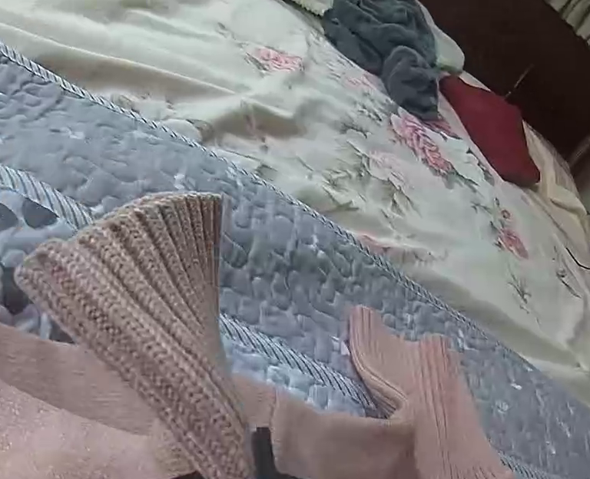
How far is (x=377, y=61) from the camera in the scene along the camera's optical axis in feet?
3.208

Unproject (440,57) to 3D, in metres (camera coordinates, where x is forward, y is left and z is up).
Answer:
(1.260, -0.427, 0.540)

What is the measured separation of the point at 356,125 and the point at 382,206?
0.179 metres

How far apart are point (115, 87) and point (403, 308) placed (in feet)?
1.169

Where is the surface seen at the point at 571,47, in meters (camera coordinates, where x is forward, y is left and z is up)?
(1.466, -1.050, 0.770)

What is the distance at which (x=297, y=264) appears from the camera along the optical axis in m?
0.388

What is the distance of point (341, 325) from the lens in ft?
1.311

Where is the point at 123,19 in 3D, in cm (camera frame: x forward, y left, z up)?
(50.9, 19.6, 27.9)

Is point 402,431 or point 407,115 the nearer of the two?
point 402,431

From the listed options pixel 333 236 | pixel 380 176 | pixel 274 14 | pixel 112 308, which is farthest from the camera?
pixel 274 14

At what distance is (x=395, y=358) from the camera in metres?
0.405

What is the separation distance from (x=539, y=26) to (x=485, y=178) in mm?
975

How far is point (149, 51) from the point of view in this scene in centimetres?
47.6

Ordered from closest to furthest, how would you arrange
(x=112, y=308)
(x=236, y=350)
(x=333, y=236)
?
1. (x=112, y=308)
2. (x=236, y=350)
3. (x=333, y=236)

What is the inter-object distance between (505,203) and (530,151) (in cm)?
55.3

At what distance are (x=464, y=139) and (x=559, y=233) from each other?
0.410 meters

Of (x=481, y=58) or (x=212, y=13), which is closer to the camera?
(x=212, y=13)

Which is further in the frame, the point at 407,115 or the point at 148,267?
the point at 407,115

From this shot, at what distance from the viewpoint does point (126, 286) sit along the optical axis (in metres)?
0.094

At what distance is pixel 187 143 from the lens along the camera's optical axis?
38.7cm

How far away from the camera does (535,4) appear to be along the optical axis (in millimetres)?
1404

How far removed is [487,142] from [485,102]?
6.47 inches

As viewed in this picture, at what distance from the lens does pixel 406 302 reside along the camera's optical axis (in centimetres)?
48.1
